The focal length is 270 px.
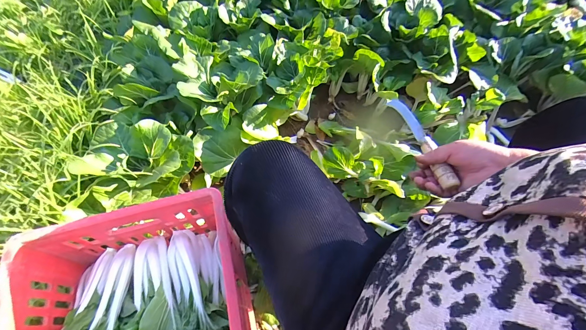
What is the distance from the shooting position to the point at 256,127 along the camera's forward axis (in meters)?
0.728

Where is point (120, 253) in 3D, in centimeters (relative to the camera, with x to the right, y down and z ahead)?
(-34.2, 17.5, 53.6)

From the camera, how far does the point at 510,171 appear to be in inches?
8.86

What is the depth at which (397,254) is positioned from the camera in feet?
0.821

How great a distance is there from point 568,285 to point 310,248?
0.232 m

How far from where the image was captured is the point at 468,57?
835 mm

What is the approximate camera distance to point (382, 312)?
0.560 feet

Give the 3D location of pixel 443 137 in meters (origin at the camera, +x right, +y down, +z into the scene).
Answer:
(0.453, -0.083, 0.816)

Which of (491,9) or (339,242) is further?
(491,9)

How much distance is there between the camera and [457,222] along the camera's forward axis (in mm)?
202

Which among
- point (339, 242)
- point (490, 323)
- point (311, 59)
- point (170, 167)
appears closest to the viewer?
point (490, 323)

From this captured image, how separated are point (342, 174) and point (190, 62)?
20.61 inches

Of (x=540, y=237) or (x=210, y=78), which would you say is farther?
(x=210, y=78)

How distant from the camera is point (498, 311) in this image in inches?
5.15

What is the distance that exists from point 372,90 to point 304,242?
28.78 inches

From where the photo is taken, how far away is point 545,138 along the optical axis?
16.45 inches

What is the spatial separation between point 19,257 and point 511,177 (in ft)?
2.177

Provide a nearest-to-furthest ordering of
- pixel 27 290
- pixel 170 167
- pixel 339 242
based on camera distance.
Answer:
pixel 339 242 < pixel 27 290 < pixel 170 167

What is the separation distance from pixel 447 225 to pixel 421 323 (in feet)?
0.279

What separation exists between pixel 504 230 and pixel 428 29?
0.847 meters

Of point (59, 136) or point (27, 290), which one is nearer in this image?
point (27, 290)

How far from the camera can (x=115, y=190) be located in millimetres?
652

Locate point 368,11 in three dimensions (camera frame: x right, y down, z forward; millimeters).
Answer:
(247, -502, 888)
